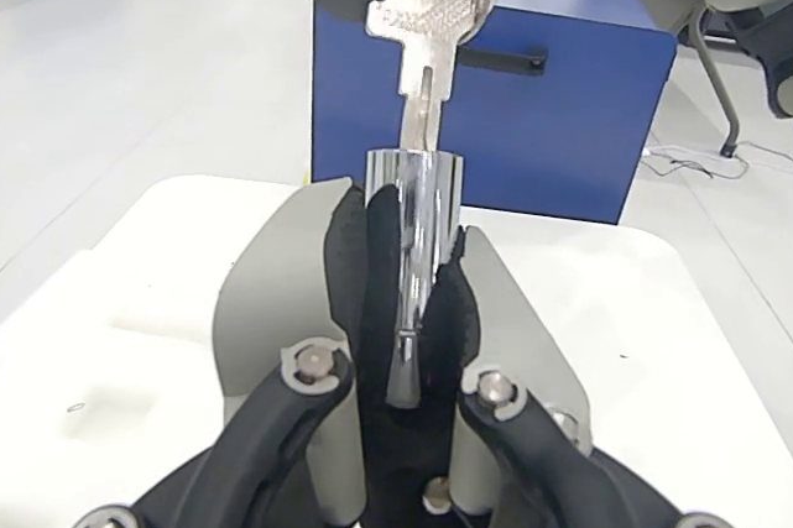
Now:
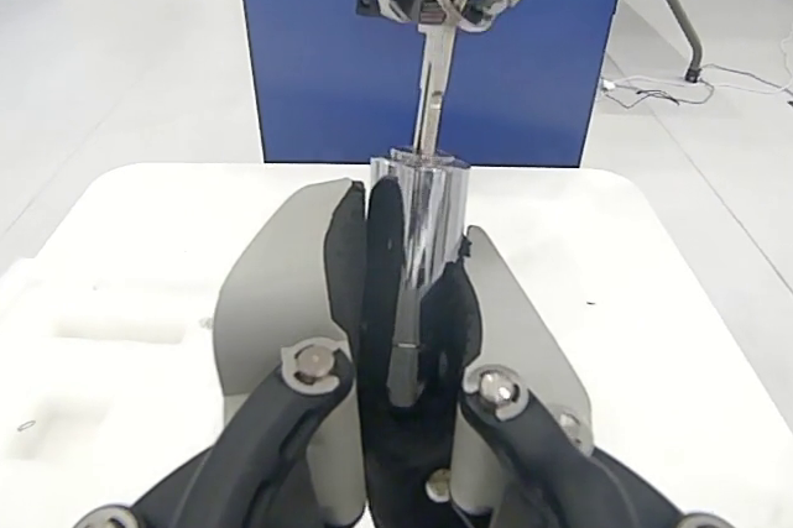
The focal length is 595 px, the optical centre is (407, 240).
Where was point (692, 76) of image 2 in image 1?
[727, 151]
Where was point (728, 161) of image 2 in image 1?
[757, 238]
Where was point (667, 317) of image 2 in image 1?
[698, 378]
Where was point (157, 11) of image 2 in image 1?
[212, 36]
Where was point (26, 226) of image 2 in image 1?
[64, 226]
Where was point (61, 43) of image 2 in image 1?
[117, 57]
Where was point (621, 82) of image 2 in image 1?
[657, 150]
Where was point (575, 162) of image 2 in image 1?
[614, 220]
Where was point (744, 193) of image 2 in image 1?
[772, 271]
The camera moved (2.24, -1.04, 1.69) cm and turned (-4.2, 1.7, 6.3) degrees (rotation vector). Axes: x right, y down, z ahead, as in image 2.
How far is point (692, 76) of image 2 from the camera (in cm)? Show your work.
In image 1: (727, 151)
Lens distortion: small
With the camera's turn undone = (727, 151) rotated by (4.2, -1.7, -6.3) degrees = (695, 74)
Disparity in x = 695 − 692 = 3 px, too small to triangulate
Depth ≈ 250.6 cm
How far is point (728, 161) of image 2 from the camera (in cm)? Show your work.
In image 1: (757, 238)
Lens distortion: small
With the camera's turn undone = (757, 238) rotated by (4.2, -1.7, -6.3) degrees = (731, 158)
Disparity in x = 731 − 728 = 3 px, too small to triangulate
Depth ≈ 197.5 cm
